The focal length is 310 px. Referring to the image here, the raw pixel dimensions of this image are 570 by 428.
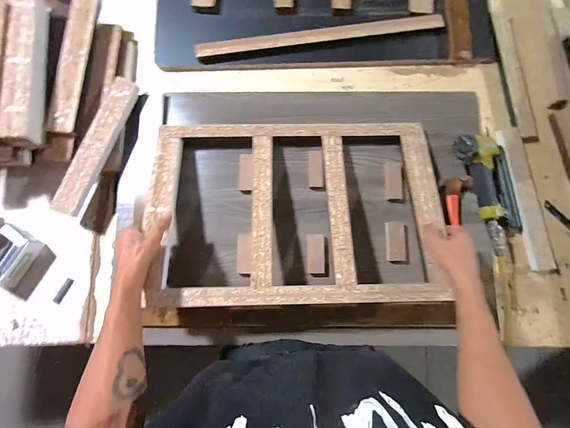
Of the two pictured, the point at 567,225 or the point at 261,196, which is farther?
the point at 567,225

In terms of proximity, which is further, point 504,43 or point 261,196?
point 504,43

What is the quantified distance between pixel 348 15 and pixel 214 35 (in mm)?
313

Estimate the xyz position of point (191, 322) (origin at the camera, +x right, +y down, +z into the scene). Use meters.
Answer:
(-0.187, 0.217, 0.615)

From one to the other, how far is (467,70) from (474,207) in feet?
1.063

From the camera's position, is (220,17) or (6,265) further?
(220,17)

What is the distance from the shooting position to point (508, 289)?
25.15 inches

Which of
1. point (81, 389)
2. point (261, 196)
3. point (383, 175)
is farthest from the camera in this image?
point (383, 175)

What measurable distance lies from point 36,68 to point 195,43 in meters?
0.318

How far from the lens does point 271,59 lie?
710 millimetres

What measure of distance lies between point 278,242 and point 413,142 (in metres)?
0.352

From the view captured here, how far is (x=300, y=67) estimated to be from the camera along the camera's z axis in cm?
71.4

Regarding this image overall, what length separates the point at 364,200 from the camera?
2.221ft

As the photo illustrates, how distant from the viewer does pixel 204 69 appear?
0.715 metres

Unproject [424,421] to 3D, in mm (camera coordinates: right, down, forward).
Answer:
(138, 205, 304)

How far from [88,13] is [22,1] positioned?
0.106 metres

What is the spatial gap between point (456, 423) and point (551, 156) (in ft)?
2.195

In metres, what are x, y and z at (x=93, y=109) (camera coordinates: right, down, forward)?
(-0.407, -0.221, 0.653)

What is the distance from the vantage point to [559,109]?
681 millimetres

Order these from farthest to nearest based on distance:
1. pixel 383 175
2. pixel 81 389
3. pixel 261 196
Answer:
pixel 383 175 > pixel 261 196 > pixel 81 389

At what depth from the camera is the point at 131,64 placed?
70.6 cm

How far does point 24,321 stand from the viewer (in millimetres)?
627

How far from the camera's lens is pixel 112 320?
422 mm
